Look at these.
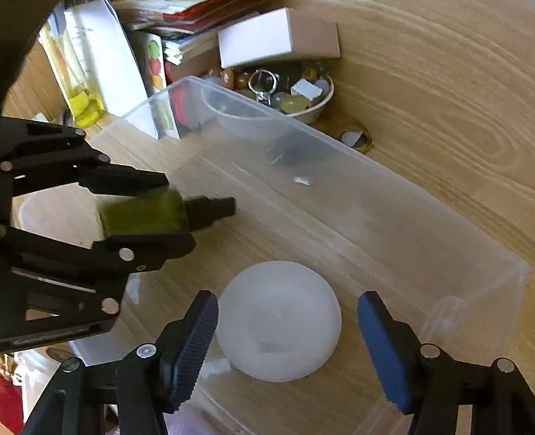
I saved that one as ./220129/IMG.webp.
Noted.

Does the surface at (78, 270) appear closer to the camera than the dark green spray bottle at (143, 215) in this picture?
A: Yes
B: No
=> A
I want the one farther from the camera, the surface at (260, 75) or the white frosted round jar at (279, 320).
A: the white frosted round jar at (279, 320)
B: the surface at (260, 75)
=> B
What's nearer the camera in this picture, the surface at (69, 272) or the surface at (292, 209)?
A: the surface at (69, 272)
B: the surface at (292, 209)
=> A
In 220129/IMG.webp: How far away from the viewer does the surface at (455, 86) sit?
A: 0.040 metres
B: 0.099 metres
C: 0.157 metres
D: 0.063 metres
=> C
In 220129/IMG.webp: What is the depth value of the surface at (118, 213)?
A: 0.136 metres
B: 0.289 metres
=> A
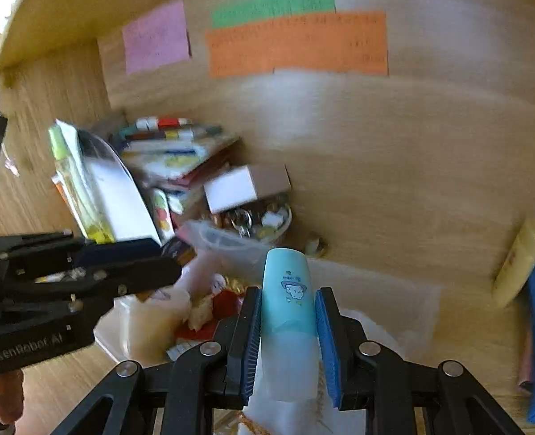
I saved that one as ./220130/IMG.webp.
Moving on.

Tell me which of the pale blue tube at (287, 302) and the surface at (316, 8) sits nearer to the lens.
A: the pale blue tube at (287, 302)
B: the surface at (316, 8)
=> A
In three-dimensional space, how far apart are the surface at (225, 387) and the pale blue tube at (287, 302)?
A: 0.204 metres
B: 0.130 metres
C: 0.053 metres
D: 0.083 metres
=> C
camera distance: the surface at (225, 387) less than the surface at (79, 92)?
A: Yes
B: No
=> A
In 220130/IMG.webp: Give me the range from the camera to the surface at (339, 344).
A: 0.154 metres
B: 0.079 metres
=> B
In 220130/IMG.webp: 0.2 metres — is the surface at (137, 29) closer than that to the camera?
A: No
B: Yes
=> A
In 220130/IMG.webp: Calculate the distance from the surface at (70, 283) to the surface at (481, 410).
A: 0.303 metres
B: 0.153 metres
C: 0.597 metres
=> B
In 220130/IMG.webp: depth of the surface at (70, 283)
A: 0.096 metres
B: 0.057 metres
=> A
